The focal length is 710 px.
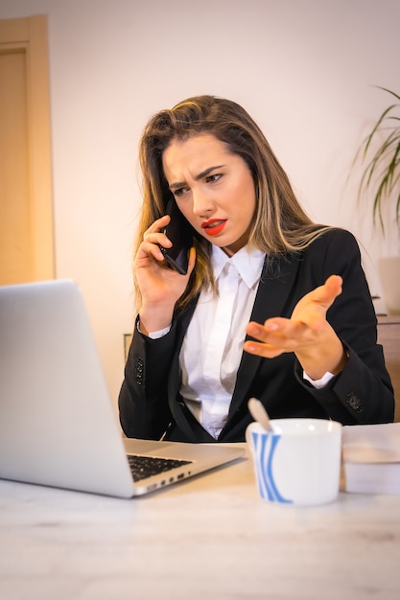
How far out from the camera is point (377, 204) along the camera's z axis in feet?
9.77

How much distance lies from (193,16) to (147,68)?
30 centimetres

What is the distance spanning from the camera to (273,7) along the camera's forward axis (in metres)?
3.08

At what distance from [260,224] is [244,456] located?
28.1 inches

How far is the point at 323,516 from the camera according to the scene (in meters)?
0.71

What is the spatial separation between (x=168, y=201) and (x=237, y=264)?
0.28m

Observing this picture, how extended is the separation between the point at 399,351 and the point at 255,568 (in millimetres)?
2166

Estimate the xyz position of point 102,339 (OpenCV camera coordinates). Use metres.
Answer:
(-0.45, 0.18, 3.31)

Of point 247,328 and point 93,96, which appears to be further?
point 93,96

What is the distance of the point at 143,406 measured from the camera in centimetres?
159

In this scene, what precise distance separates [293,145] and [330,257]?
1652mm

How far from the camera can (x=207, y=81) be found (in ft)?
10.3

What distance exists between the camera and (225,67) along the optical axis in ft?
10.3

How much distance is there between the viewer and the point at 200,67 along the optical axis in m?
3.16

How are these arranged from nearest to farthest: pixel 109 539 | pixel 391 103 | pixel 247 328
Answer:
pixel 109 539 → pixel 247 328 → pixel 391 103

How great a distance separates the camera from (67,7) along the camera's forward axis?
10.8ft

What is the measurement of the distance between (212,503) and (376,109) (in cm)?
254

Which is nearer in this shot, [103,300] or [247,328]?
[247,328]

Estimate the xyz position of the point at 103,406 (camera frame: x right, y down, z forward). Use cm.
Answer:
(-10, 11, 75)

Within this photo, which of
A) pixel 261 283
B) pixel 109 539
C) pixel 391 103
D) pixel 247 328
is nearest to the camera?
pixel 109 539

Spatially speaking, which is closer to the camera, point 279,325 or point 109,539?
point 109,539

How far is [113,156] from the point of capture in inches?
128

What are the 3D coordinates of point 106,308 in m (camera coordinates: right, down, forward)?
(-0.43, 0.04, 3.29)
